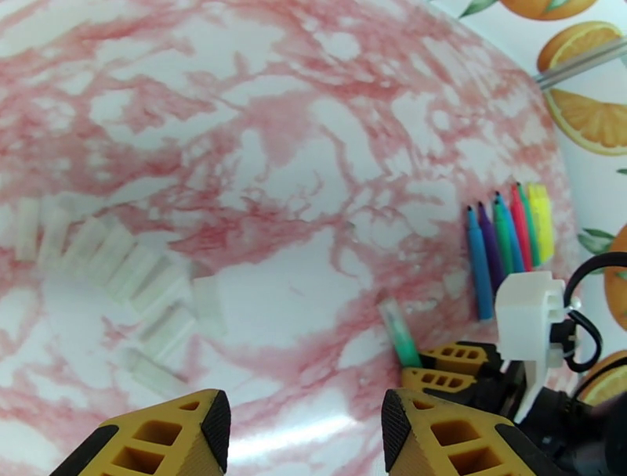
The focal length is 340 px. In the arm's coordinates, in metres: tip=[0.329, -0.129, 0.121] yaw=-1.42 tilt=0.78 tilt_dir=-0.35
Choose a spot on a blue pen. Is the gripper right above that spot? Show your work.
Blue pen: pixel (475, 239)
Spot straight below the gripper: (229, 352)
Error right in the image: about 0.236 m
Error up in the image: about 0.091 m
Image right, in the arm's axes = (cos(yaw), sin(yaw)) = (cos(-1.42), sin(-1.42)) = (0.150, -0.989)
Image up, in the arm's axes = (-sin(yaw), cos(yaw)) = (0.989, 0.150)
Move = error right * image right + error up * image up = 0.236 * (0.150, -0.989) + 0.091 * (0.989, 0.150) = (0.125, -0.220) m
Goal = tip + move = (0.329, -0.129) + (0.125, -0.220) = (0.454, -0.349) m
Length of the move = sqrt(0.125^2 + (-0.220)^2) = 0.253 m
Lined up (within 0.02 m)? 0.253 >= 0.02, so no
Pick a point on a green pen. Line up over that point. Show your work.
Green pen: pixel (501, 230)
Spot straight below the gripper: (229, 352)
Error right in the image: about 0.295 m
Error up in the image: about 0.106 m
Image right, in the arm's axes = (cos(yaw), sin(yaw)) = (cos(-1.42), sin(-1.42)) = (0.150, -0.989)
Image up, in the arm's axes = (-sin(yaw), cos(yaw)) = (0.989, 0.150)
Move = error right * image right + error up * image up = 0.295 * (0.150, -0.989) + 0.106 * (0.989, 0.150) = (0.149, -0.276) m
Goal = tip + move = (0.329, -0.129) + (0.149, -0.276) = (0.478, -0.405) m
Length of the move = sqrt(0.149^2 + (-0.276)^2) = 0.314 m
Already lined up (within 0.02 m)? 0.314 >= 0.02, so no
